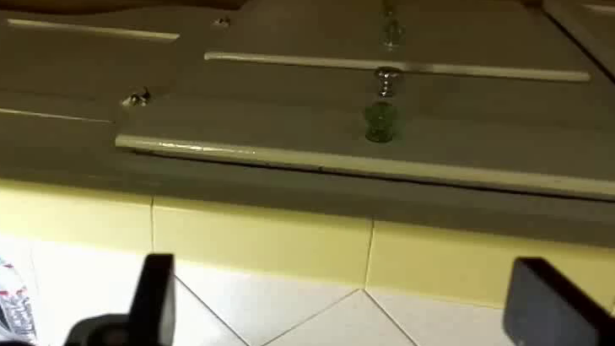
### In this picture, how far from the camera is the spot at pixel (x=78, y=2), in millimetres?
Somewhere near 1207 millimetres.

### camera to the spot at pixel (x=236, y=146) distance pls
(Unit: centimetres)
Close to 51.5 centimetres.

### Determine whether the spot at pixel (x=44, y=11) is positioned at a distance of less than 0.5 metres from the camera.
No

